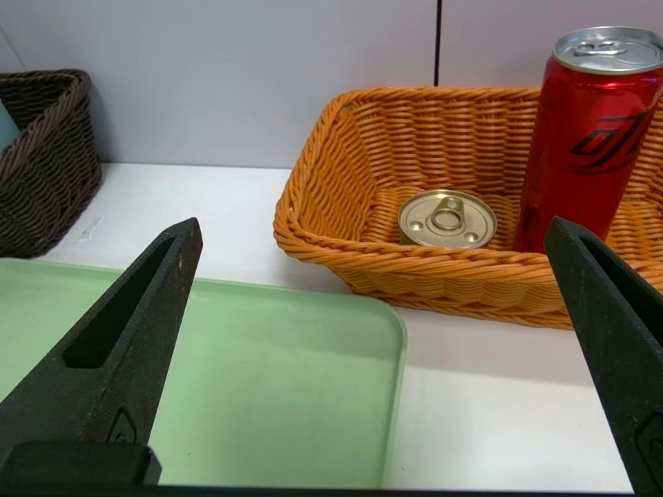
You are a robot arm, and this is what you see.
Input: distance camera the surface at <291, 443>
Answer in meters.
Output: About 0.254 meters.
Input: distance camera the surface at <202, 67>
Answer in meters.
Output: About 0.402 meters.
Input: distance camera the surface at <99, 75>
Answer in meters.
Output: About 0.434 meters.
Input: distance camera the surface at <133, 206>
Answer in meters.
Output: About 0.447 meters.
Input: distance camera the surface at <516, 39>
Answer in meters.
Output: About 0.327 meters.
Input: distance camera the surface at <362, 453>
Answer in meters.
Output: About 0.246 meters.
